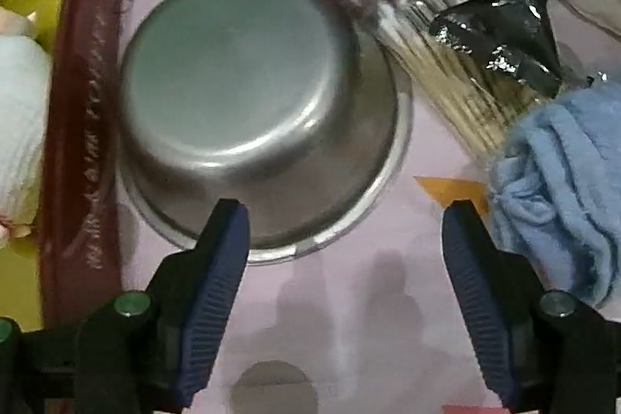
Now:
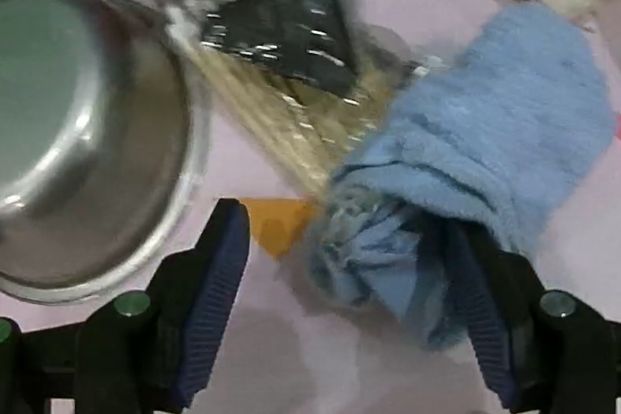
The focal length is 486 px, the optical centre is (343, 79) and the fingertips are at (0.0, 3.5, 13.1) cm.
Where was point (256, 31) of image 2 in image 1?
[475, 35]
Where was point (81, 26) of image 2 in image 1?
[314, 11]
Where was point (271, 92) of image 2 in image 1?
[476, 88]
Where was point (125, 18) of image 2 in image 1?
[346, 10]
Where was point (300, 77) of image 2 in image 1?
[515, 78]
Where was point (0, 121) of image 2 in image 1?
[229, 87]
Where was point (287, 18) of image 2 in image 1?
[503, 27]
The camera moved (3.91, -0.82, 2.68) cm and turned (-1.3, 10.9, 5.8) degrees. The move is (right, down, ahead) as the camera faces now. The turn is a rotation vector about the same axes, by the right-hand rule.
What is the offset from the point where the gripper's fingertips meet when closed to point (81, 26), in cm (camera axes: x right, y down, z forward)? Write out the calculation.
Same point in image 1: (314, 11)
Lens distortion: too large to triangulate
Depth ~ 13.9 cm
Right of the camera ~ -8.4 cm
Down from the camera ~ -1.7 cm
From the fingertips = (right, down, depth) - fingertips = (-8.4, -1.7, 13.9) - (0.0, 3.5, 13.1) = (-8.4, -5.2, 0.8) cm
If I closed now, would that point be between the fingertips? no
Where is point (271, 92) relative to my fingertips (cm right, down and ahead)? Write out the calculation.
Same point in image 1: (476, 88)
Lens distortion: small
Corrected for the turn = (476, 88) rotated by (1.3, -10.9, -5.8) degrees = (380, 68)
Shift in x = 380 - 271 = 109 px
Pixels from centre = 380 - 343 = 37 px
Depth = (focal length * move right - pixels from centre * move ahead) / shift = (486 * 3.91 - 37 * 2.68) / 109 = (1900.26 - 99.16) / 109 = 1801.1 / 109 = 16.5 cm
Right of the camera = (x - centre x) * depth / focal length = (271 - 343) * 16.5 / 486 = -2.4 cm
Down from the camera = (y - centre y) * depth / focal length = (92 - 79) * 16.5 / 486 = 0.4 cm
From the fingertips = (right, down, depth) - fingertips = (-2.4, 0.4, 16.5) - (0.0, 3.5, 13.1) = (-2.4, -3.1, 3.4) cm
If I closed now, would that point be between the fingertips? no
